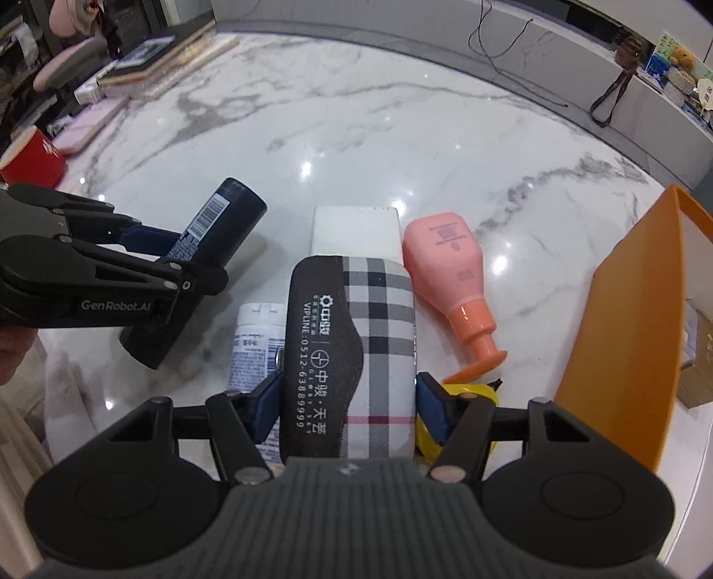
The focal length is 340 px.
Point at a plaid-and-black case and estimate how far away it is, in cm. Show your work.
Location: (350, 342)
Edge pixels: (284, 357), (414, 357)
Apparent span = 414 - 284 = 130 px
Actual span ≈ 5.2 cm
Depth = focal length · actual span / apparent span = 340 · 5.2 / 130 = 13.6 cm
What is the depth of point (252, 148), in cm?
30.3
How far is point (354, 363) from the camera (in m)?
0.128
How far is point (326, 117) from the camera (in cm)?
32.1
